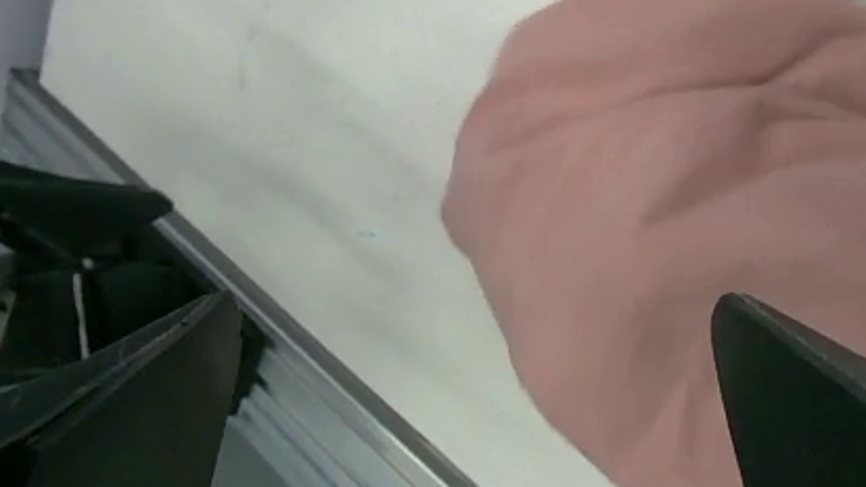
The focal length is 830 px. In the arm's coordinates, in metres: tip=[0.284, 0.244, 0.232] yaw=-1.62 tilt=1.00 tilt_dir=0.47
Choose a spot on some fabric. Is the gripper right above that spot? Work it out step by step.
Fabric: at (710, 126)
Spot straight below the gripper: (742, 246)
Offset right in the picture ~ -0.020 m
Offset up in the picture ~ 0.038 m
Picture right, in the arm's axes = (cos(yaw), sin(yaw)) = (cos(-1.62), sin(-1.62)) = (-0.049, -0.999)
Picture up, in the arm's axes = (-sin(yaw), cos(yaw)) = (0.999, -0.049)
Move = offset right * picture right + offset up * picture up = -0.020 * (-0.049, -0.999) + 0.038 * (0.999, -0.049) = (0.039, 0.018) m
Target = tip + move = (0.284, 0.244) + (0.039, 0.018) = (0.323, 0.262) m
Distance to move = sqrt(0.039**2 + 0.018**2) = 0.043 m
Lined up (within 0.02 m)? 0.043 >= 0.02, so no
